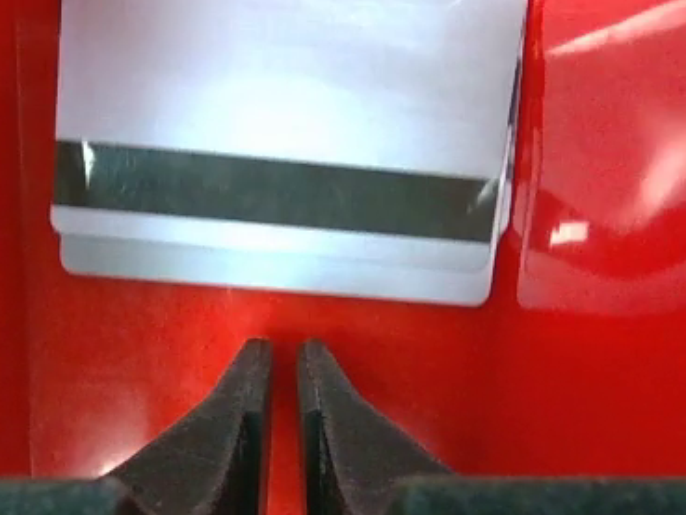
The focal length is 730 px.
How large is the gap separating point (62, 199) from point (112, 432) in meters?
0.05

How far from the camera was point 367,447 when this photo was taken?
8.9cm

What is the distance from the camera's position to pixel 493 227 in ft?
0.48

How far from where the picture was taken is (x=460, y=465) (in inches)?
6.13

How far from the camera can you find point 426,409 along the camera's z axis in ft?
0.50

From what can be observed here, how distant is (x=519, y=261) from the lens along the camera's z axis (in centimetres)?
14.7

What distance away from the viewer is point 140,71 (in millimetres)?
139

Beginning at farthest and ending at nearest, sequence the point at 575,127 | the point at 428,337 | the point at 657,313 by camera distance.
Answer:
the point at 428,337
the point at 575,127
the point at 657,313

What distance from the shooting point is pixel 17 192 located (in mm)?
142

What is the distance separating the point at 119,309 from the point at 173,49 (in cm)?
5.3

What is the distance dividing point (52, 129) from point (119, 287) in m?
0.03

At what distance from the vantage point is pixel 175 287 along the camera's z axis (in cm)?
14.7

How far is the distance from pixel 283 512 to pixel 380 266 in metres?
0.06

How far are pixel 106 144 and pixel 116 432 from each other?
0.200ft

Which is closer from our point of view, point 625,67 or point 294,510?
point 625,67

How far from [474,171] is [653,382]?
0.179 ft

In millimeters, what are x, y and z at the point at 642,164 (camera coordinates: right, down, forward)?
(44, -14, 112)

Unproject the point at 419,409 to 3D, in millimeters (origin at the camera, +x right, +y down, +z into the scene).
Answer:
(16, 32, 153)

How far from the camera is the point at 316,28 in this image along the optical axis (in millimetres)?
140

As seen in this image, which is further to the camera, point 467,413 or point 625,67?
point 467,413

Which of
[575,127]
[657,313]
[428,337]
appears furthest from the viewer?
[428,337]

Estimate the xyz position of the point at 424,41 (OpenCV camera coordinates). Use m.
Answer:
(0.015, -0.041, 0.142)

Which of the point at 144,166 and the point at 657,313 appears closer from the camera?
the point at 657,313
